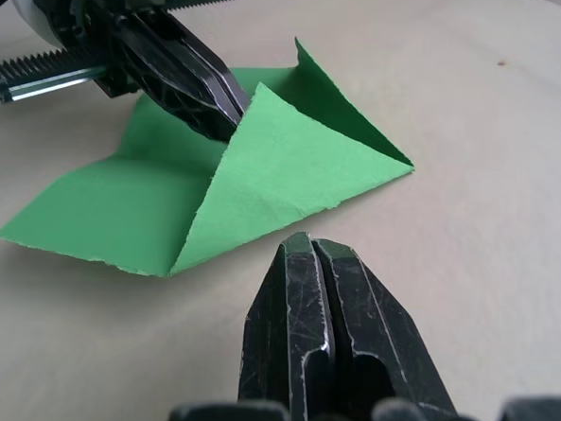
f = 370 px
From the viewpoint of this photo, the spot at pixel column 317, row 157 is 14.0 cm away.
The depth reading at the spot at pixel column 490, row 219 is 13.2 cm.
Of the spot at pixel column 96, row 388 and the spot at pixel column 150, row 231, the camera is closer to the spot at pixel column 96, row 388.
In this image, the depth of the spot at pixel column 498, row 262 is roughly 12.2 cm.
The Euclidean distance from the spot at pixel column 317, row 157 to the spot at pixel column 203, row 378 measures 8.4 cm.
